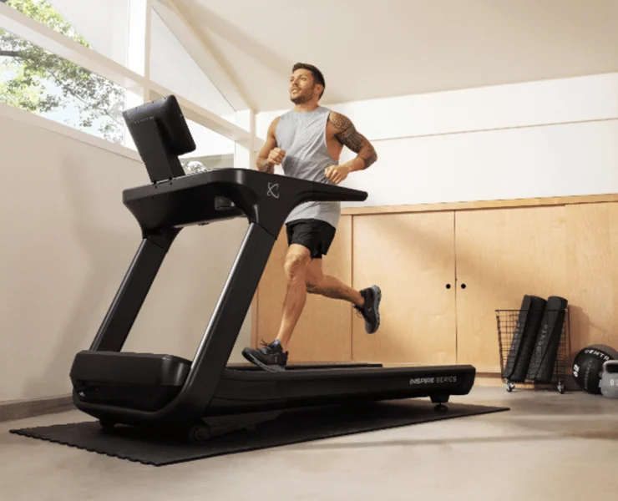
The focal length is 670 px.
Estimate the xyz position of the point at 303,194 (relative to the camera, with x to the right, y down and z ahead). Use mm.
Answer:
(-21, -214, 2598)

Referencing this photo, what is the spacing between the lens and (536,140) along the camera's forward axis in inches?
196

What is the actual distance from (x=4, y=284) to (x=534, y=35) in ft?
12.0

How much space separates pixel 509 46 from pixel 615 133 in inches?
38.4

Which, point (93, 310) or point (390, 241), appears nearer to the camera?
point (93, 310)

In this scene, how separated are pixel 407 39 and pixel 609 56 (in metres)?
1.38

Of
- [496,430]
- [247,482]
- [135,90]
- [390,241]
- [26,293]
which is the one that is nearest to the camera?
[247,482]

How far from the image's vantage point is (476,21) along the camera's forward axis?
4.56 metres

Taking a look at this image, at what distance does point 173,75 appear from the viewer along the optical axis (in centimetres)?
505

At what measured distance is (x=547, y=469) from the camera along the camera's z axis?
6.36 ft

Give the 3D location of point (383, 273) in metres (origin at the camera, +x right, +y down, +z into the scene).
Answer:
(0.58, 0.18, 5.24)

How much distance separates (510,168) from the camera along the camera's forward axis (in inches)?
197

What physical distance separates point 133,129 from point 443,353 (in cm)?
314

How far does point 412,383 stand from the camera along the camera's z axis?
3092mm

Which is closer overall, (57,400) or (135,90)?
(57,400)

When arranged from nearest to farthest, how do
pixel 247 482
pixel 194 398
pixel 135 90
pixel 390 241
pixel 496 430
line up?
pixel 247 482, pixel 194 398, pixel 496 430, pixel 135 90, pixel 390 241

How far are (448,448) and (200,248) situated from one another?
9.22 ft

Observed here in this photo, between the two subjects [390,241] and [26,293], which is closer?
[26,293]

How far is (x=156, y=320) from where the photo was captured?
4195 millimetres

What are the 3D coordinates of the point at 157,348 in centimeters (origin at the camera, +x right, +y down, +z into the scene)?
(-95, 61, 420)

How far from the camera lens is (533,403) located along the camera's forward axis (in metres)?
3.71

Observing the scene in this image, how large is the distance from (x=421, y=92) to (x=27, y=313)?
3.42m

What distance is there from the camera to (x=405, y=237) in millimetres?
5203
